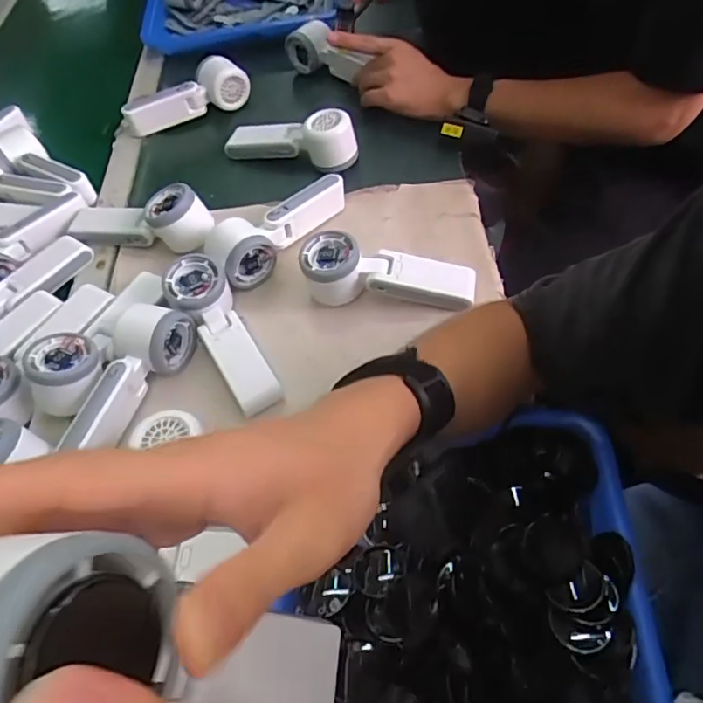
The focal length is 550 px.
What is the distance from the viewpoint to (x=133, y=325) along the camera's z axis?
513 mm

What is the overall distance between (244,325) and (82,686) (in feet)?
1.362

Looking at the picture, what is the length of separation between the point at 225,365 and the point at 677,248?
1.173ft

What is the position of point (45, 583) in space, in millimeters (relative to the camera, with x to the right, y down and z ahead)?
(-74, 56, 137)

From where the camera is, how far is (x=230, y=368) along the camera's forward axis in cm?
49.5

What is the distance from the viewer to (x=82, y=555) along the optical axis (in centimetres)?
14.3

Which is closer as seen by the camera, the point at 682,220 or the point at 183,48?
the point at 682,220

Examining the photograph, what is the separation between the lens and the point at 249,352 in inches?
19.96

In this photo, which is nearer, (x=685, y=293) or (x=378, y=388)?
(x=378, y=388)

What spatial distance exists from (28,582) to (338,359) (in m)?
0.388

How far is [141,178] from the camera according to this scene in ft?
2.325

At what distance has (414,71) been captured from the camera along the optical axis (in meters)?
0.661

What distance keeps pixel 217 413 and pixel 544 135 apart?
49.7cm

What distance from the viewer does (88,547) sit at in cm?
14.5

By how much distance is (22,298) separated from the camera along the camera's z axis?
56.5cm

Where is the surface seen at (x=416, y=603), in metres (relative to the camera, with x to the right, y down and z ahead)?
(0.044, 0.169, 0.378)

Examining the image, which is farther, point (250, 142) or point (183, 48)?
point (183, 48)

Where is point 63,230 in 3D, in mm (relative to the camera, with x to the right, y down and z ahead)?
(-331, -139, 637)

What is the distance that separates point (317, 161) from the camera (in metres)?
0.648

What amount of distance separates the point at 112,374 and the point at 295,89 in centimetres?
53.1

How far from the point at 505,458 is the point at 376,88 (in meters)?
0.496

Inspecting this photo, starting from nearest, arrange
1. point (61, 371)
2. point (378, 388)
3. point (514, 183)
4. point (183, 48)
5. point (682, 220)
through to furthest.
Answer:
point (378, 388)
point (682, 220)
point (61, 371)
point (183, 48)
point (514, 183)

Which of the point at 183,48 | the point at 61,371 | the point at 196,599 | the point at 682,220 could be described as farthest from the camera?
the point at 183,48
